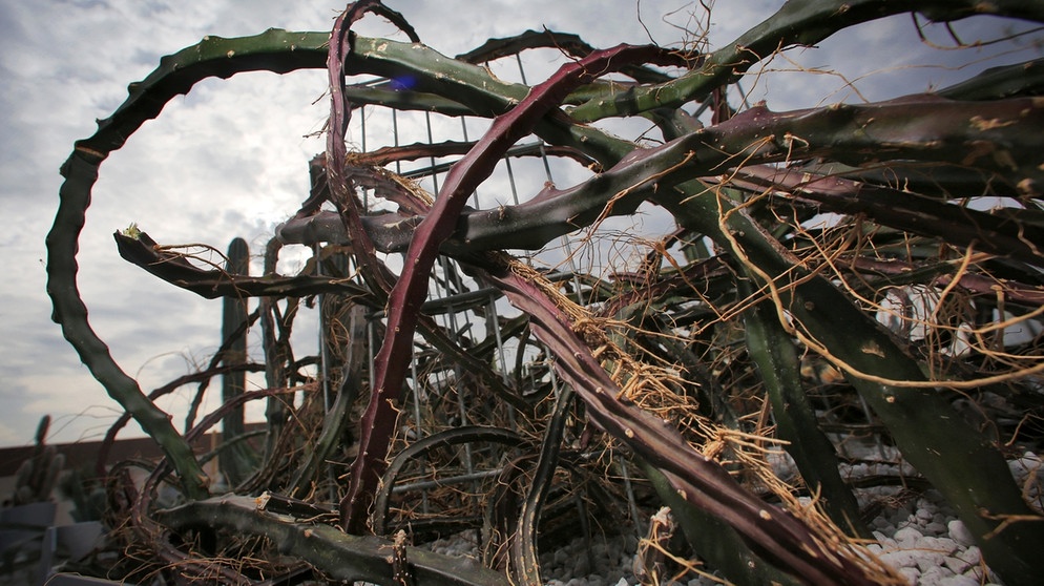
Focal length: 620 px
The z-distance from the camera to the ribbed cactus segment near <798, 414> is 64 centimeters.
